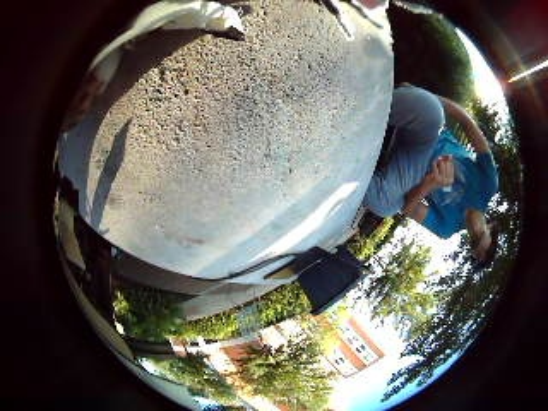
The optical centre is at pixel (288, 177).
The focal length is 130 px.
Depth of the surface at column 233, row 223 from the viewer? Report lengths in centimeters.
about 17.5cm
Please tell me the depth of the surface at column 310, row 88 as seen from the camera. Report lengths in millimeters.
about 109mm
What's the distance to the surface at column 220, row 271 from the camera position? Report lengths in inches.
about 10.0in
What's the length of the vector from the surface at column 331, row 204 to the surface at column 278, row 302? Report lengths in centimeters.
about 471.3cm
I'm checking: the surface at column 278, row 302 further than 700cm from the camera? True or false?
false
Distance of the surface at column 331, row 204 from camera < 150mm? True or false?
false
